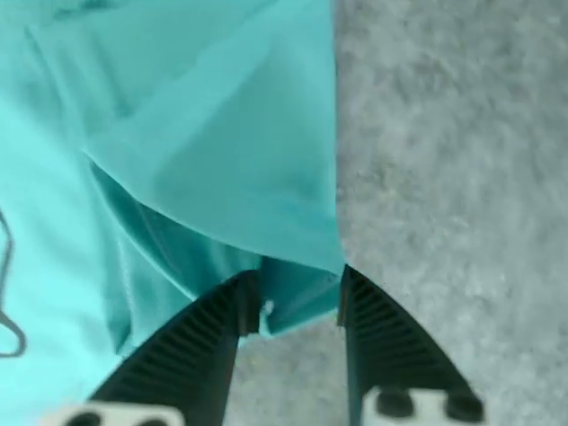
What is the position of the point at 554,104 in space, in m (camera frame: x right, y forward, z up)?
(0.092, 0.139, 0.037)

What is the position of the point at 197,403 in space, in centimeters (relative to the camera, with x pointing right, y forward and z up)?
(-1.7, 8.1, -3.8)

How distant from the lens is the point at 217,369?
0.094 m

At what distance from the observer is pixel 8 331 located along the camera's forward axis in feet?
0.570

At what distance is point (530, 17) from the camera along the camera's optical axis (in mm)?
131

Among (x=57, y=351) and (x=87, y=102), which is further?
(x=57, y=351)

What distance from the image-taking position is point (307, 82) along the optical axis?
128mm

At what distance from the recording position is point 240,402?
0.601 ft

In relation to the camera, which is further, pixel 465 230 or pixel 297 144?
pixel 465 230

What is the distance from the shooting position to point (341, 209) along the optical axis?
0.152 m

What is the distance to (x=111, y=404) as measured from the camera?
0.078 m

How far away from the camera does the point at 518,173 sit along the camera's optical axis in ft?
0.481

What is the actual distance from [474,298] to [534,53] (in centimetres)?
9.2

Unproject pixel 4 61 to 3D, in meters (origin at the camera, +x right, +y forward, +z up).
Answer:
(-0.088, 0.128, 0.048)

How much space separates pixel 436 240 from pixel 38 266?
0.157 meters

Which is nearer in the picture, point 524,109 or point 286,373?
point 524,109

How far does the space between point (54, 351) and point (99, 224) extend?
72 mm

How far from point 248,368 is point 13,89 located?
137 mm

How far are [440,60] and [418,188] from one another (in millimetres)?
44

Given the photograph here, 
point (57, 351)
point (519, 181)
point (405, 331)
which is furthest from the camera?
point (57, 351)

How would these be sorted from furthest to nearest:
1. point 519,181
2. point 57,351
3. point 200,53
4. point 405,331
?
point 57,351
point 519,181
point 200,53
point 405,331

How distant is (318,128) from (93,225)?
0.087m

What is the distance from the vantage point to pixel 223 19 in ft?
0.405
